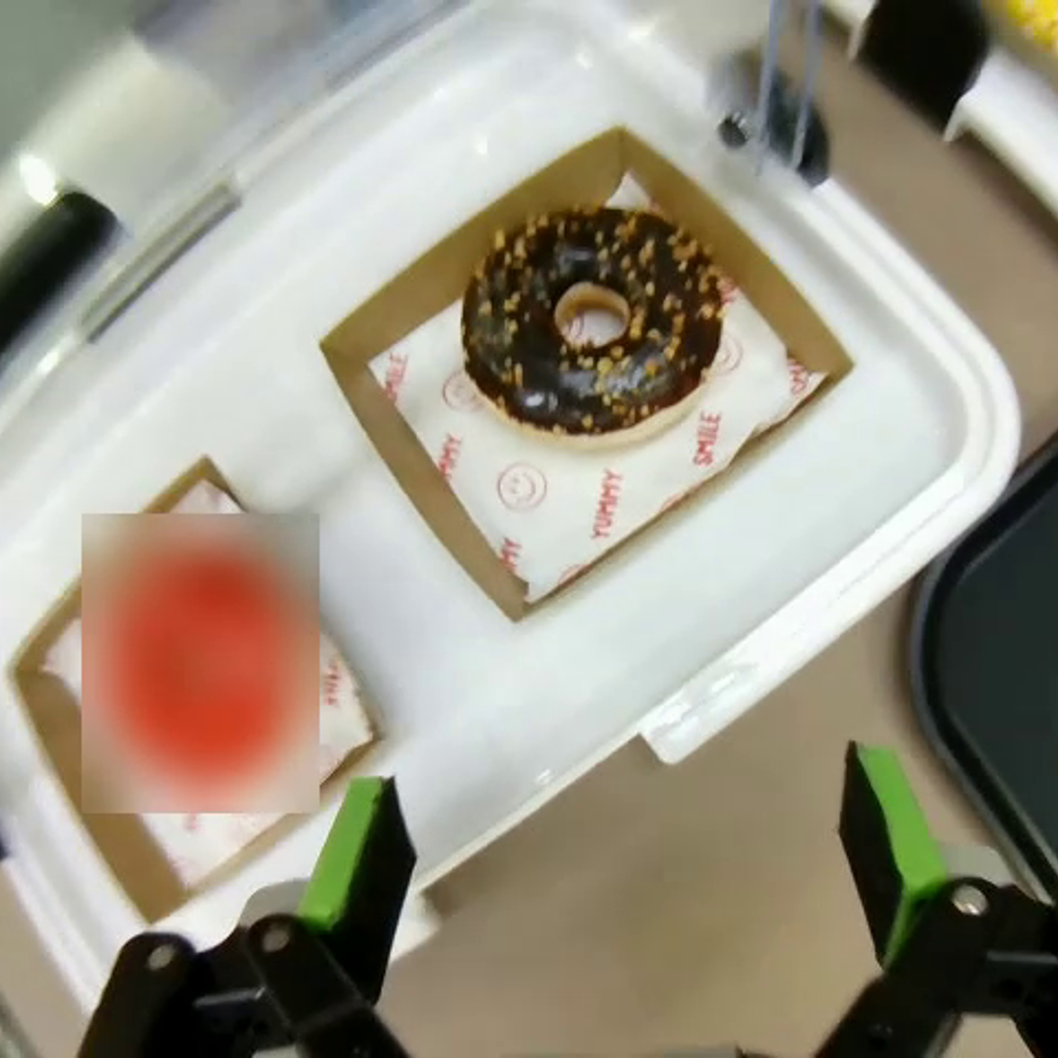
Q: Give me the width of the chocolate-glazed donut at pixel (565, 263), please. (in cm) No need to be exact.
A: Roughly 9 centimeters.
